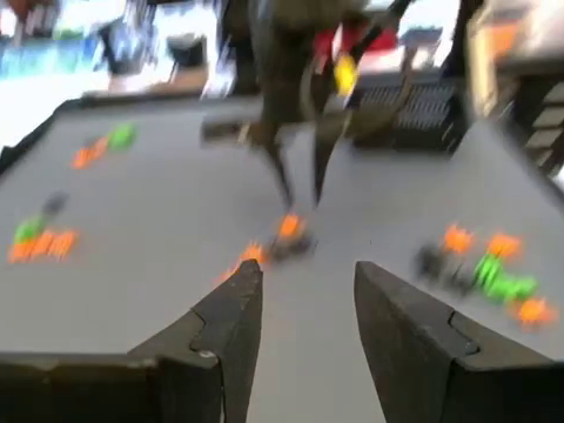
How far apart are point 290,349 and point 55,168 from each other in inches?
18.22

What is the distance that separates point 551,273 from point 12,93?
3.908m

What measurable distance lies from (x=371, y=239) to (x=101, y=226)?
12.04 inches

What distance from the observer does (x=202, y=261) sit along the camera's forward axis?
1.248 ft

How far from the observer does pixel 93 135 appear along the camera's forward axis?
2.058 ft

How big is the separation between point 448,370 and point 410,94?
21.69 inches

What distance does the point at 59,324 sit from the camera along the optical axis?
1.080 feet

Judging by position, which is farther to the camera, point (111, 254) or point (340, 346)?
point (111, 254)

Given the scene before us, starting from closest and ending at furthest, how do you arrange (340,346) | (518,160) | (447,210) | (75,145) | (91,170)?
1. (340,346)
2. (447,210)
3. (518,160)
4. (91,170)
5. (75,145)

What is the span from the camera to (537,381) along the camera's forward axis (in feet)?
0.138

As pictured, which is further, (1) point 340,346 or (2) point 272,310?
(2) point 272,310

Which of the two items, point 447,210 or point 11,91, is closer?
point 447,210

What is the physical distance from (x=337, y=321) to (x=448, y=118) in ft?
1.207

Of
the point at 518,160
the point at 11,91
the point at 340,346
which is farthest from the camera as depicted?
the point at 11,91

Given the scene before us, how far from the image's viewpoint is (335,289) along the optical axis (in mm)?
341

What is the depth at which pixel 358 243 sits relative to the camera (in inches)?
15.16

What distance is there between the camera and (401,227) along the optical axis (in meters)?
0.400

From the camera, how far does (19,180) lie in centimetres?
53.2

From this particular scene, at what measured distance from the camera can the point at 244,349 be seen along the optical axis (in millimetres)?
77

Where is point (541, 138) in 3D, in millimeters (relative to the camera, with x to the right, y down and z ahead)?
(466, -132, 706)

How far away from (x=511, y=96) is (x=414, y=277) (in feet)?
1.674

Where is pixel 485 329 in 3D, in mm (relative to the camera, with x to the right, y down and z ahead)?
(35, 20, 67)

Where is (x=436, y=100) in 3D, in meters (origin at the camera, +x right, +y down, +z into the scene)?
(0.215, -0.155, 0.542)
